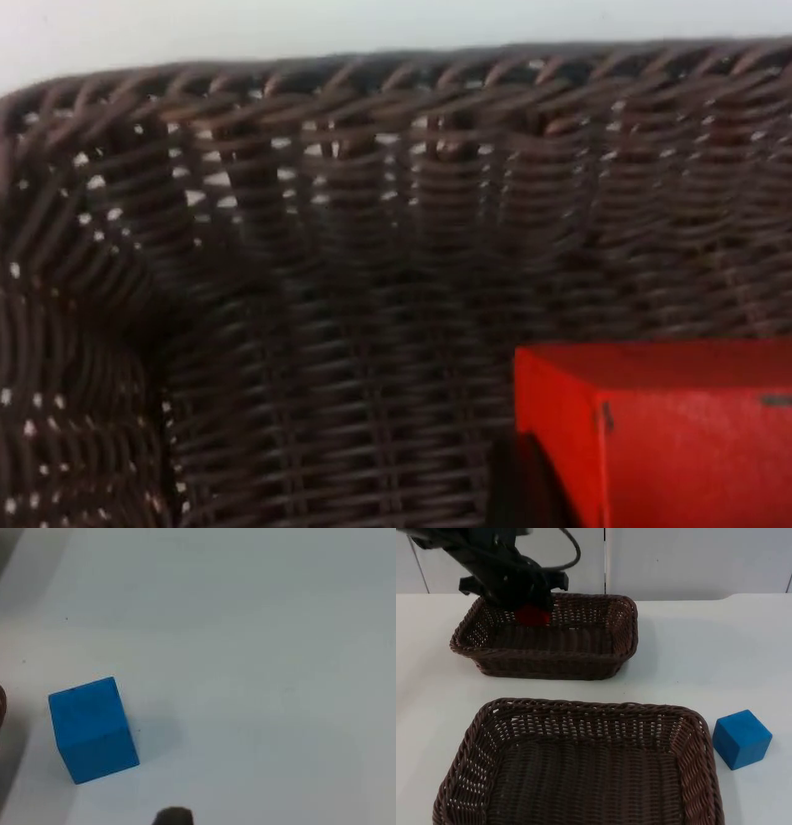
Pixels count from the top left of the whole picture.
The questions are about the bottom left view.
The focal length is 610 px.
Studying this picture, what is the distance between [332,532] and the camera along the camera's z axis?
61.1cm

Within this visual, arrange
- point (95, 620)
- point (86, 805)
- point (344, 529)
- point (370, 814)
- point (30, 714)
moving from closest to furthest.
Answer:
point (370, 814), point (86, 805), point (30, 714), point (95, 620), point (344, 529)

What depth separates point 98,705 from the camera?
0.434 meters

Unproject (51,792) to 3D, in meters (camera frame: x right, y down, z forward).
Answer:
(-0.105, 0.083, 0.446)

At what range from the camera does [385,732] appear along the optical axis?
45.1 centimetres

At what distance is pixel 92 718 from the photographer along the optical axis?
0.426 m

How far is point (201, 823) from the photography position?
41.8 cm

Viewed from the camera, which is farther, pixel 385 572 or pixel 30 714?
pixel 385 572

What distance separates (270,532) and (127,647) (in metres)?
0.200

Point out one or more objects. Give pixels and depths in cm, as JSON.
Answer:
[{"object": "blue cube", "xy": [94, 727], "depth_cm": 42.1}]

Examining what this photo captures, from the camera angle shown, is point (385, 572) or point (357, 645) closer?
point (357, 645)

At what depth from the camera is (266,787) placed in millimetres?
431

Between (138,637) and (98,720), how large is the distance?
13.2 cm

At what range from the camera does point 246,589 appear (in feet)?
1.861

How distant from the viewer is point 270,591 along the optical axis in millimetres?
562

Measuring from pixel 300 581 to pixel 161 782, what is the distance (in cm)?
24.0

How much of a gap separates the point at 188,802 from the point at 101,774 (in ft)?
0.222

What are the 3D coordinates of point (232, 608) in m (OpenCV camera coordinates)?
(0.031, -0.062, 0.553)
